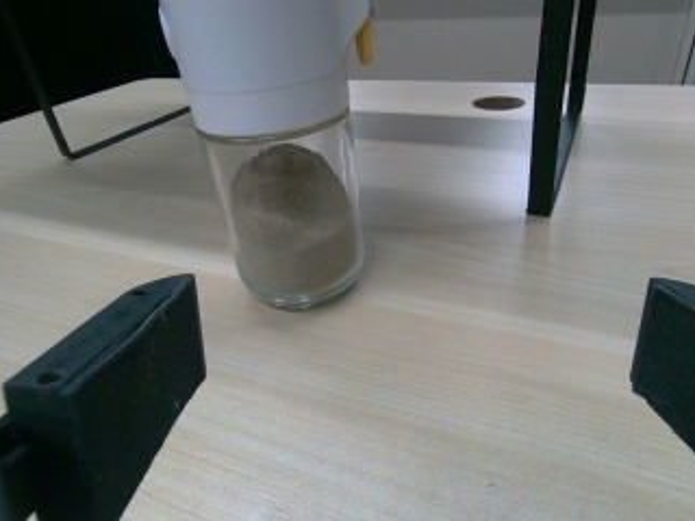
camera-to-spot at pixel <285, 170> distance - 6.7 inches
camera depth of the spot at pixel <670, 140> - 12.5 inches
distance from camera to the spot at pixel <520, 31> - 51.9 inches
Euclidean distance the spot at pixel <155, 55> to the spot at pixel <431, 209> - 56.9 inches
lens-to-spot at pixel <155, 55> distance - 56.3 inches
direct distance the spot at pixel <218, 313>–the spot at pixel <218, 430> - 2.4 inches
